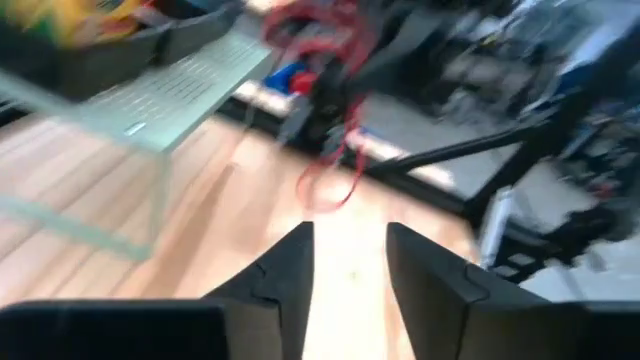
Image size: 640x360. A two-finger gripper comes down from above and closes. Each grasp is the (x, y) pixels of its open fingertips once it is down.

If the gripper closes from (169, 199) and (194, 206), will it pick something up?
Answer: No

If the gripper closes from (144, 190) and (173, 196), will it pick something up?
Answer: Yes

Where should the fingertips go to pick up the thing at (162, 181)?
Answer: [[142, 194], [175, 198]]

